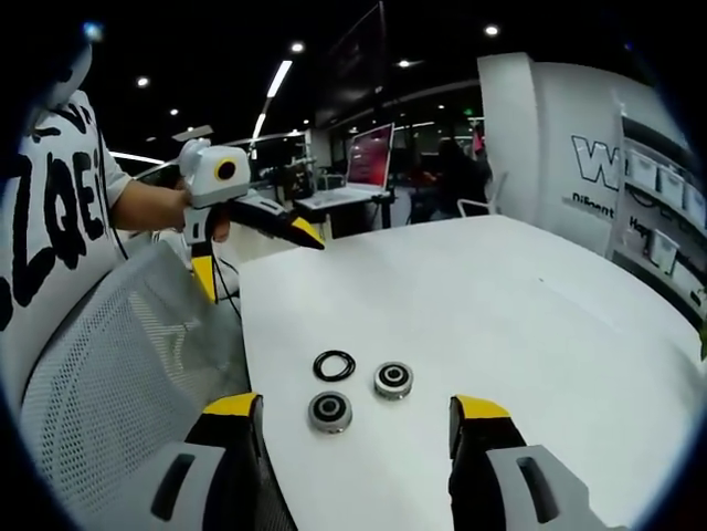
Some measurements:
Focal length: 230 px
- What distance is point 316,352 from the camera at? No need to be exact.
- 28cm.
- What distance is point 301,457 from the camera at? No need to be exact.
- 16cm.
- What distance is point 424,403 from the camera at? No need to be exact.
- 21cm.
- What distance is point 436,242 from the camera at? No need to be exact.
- 62cm.
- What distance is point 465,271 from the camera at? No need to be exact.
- 46cm.
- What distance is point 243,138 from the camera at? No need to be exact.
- 363cm.
